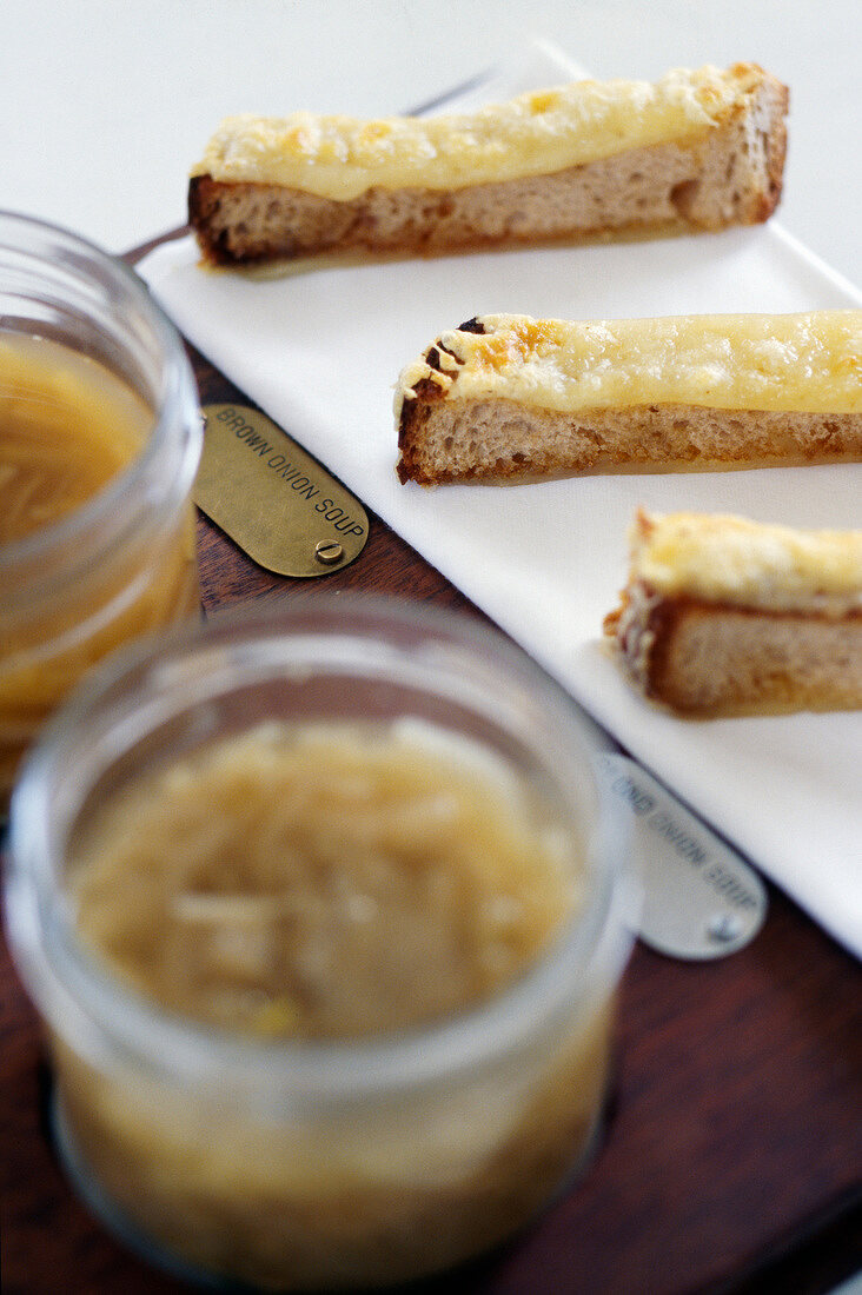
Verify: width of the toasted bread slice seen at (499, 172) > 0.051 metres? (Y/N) N.
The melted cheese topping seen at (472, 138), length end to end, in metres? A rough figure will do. 0.09
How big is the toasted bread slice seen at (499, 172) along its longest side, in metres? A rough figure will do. 0.10
